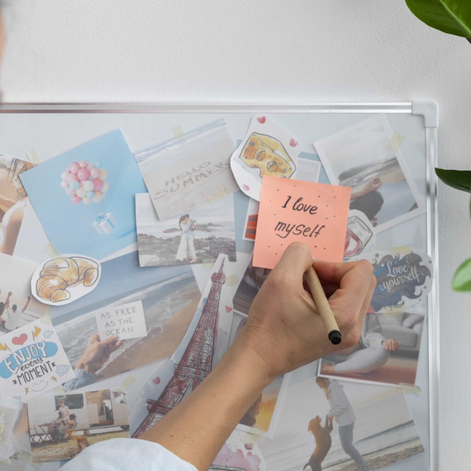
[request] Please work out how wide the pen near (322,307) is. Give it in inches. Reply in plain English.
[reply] The real-world width of the pen near (322,307) is close to 0.3 inches.
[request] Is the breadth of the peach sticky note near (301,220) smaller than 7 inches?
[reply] Yes.
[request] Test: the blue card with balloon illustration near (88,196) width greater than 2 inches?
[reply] Yes.
